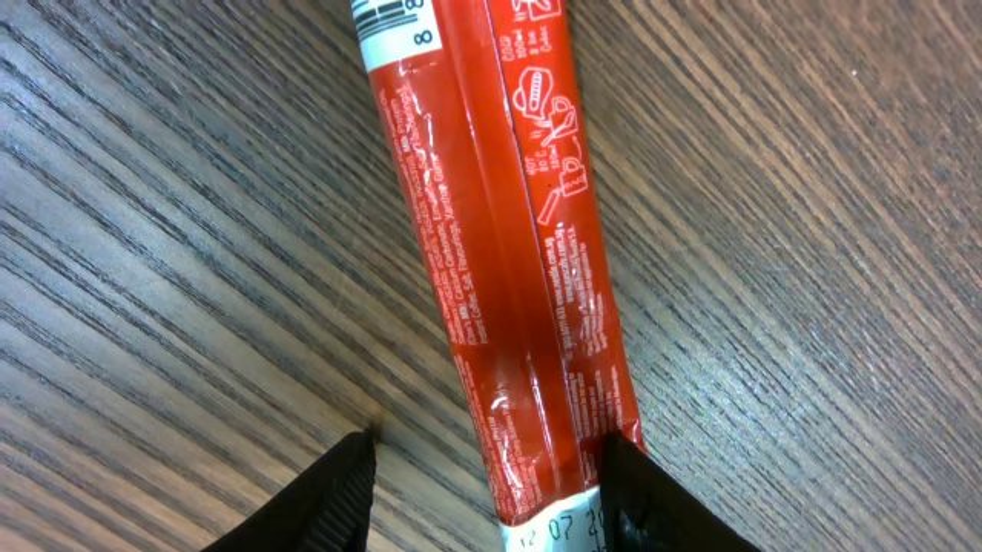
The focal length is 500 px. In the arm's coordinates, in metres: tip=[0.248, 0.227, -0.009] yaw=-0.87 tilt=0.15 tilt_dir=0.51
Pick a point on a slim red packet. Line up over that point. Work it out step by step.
Slim red packet: at (468, 59)
Where the gripper would land: (485, 457)
Error right in the picture ≈ -0.003 m
Error up in the picture ≈ 0.069 m
Picture right, in the arm's axes = (cos(yaw), sin(yaw)) = (cos(-0.87), sin(-0.87)) = (0.645, -0.764)
Picture up, in the arm's axes = (-sin(yaw), cos(yaw)) = (0.764, 0.645)
Move = error right × picture right + error up × picture up = -0.003 × (0.645, -0.764) + 0.069 × (0.764, 0.645) = (0.051, 0.047) m
Goal = tip + move = (0.248, 0.227) + (0.051, 0.047) = (0.299, 0.274) m
Distance to move = √(0.051² + 0.047²) = 0.069 m
Already lined up (within 0.02 m)? 0.069 ≥ 0.02, so no
